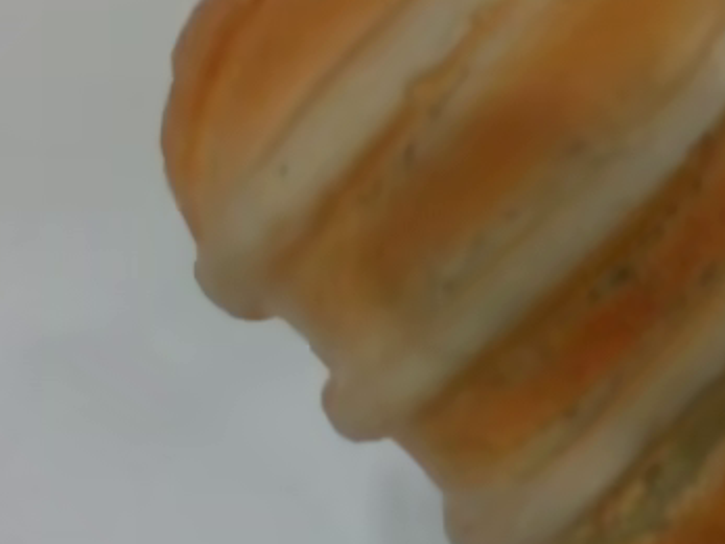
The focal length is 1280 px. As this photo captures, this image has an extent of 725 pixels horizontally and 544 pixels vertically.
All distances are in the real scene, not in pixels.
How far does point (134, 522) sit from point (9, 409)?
48 millimetres

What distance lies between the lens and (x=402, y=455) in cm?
34.2

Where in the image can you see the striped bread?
(611, 291)

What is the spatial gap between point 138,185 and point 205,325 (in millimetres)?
43

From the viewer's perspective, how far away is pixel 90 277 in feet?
1.189

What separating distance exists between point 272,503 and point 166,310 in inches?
2.38

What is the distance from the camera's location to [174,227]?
1.171 feet

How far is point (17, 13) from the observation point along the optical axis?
368mm

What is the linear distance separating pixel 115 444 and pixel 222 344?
4.2 centimetres

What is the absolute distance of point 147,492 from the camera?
0.358 metres

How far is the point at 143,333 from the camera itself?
0.359 metres

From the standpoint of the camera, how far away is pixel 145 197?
0.359 meters

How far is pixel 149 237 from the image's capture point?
0.358 metres

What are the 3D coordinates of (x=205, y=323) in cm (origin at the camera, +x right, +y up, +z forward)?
(-4.3, -1.4, 35.4)

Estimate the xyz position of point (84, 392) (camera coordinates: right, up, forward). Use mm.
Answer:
(-77, -34, 363)
